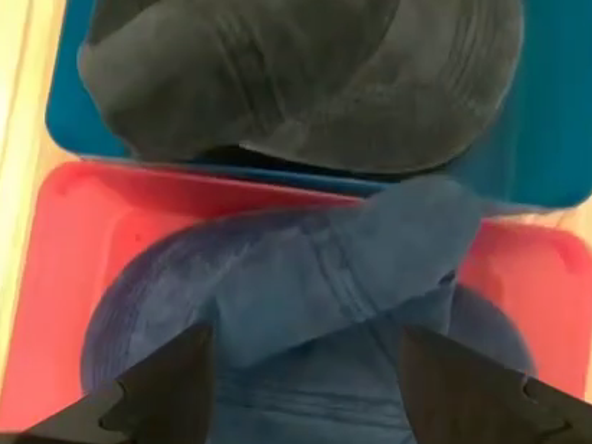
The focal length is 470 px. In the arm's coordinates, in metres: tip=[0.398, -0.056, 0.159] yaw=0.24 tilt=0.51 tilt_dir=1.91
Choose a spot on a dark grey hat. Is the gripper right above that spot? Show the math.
Dark grey hat: at (304, 72)
Spot straight below the gripper: (301, 342)
Offset right in the image ≈ 0.002 m
Offset up in the image ≈ 0.111 m
Image right, in the arm's axes = (cos(yaw), sin(yaw)) = (cos(0.24), sin(0.24)) = (0.971, 0.238)
Image up, in the arm's axes = (-sin(yaw), cos(yaw)) = (-0.238, 0.971)
Move = offset right × image right + offset up × image up = 0.002 × (0.971, 0.238) + 0.111 × (-0.238, 0.971) = (-0.024, 0.108) m
Goal = tip + move = (0.398, -0.056) + (-0.024, 0.108) = (0.374, 0.052) m
Distance to move = √((-0.024)² + 0.108²) = 0.111 m
Lined up (within 0.02 m)? 0.111 ≥ 0.02, so no
